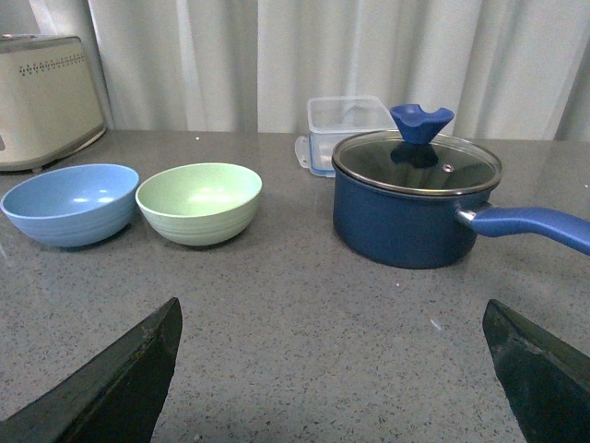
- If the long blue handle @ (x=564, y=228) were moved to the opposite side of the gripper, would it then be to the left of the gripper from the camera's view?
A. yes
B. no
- A.
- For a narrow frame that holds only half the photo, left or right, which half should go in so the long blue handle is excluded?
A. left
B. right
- A.
